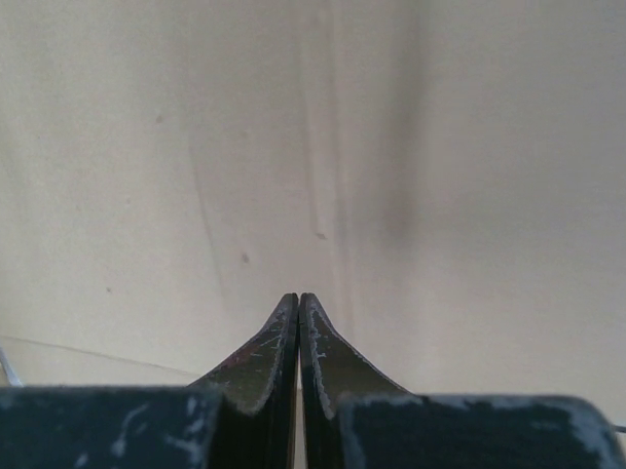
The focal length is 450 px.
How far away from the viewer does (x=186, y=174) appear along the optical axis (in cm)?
18.9

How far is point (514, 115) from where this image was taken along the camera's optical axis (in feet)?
0.473

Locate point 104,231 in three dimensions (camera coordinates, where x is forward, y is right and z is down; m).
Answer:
(0.217, -0.103, -0.001)

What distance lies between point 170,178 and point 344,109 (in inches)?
3.27

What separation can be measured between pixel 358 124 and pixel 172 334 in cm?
15.2

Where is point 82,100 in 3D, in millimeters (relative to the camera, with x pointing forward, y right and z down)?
(187, -98, -57)

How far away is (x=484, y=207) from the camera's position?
16.0cm

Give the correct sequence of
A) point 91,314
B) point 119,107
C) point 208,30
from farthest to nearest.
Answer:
point 91,314 > point 119,107 > point 208,30

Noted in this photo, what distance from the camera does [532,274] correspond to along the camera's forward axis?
16.6 cm

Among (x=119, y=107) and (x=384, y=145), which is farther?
(x=119, y=107)

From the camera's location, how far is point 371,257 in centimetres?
18.2

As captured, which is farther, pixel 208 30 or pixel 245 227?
pixel 245 227

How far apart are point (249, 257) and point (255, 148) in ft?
0.167

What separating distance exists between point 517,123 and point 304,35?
7.7 cm

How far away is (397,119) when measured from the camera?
15.5 cm

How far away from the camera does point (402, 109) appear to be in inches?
6.03

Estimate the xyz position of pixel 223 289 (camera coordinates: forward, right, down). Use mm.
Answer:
(212, -43, 27)

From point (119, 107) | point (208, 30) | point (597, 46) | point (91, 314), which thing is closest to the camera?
point (597, 46)

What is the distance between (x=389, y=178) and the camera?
165mm

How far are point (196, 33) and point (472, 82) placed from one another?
0.322ft

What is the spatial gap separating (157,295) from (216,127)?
9.9cm

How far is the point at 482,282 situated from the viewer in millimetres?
173
